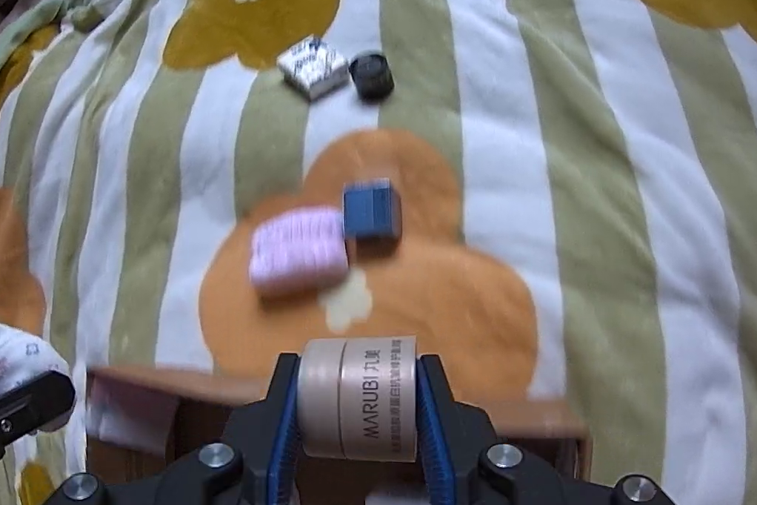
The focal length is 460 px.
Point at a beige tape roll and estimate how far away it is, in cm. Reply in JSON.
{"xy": [358, 398], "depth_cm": 10.8}
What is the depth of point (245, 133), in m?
0.415
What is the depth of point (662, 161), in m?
0.286
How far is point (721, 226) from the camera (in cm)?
24.8
